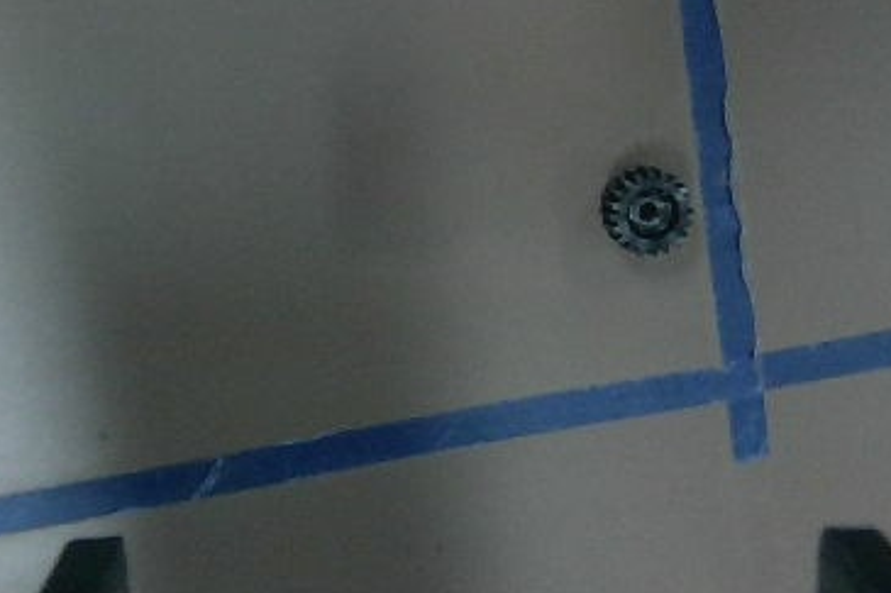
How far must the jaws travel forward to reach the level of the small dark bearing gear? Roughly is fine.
About 13 cm.
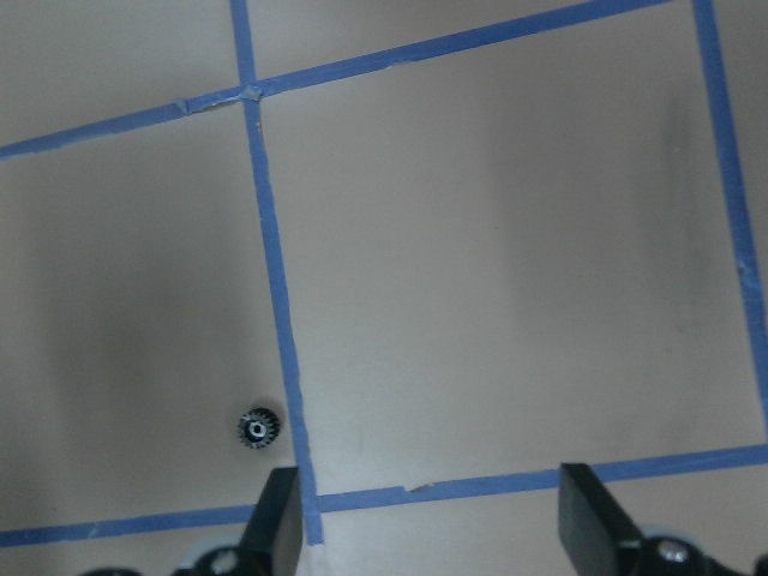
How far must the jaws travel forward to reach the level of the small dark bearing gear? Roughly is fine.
About 15 cm.
